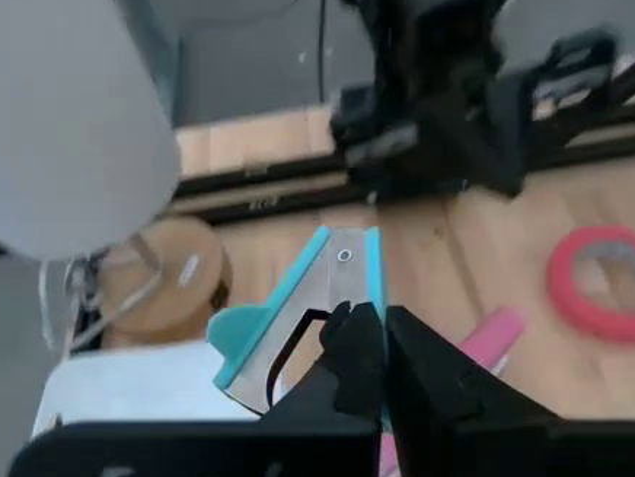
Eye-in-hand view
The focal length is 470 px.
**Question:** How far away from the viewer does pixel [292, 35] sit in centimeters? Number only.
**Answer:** 234

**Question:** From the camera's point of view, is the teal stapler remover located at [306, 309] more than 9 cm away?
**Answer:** yes

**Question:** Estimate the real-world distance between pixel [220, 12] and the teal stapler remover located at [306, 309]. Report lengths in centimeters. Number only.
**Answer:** 277

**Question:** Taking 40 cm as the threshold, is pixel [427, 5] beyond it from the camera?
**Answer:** no

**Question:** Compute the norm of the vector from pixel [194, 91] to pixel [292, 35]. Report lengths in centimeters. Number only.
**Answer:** 57

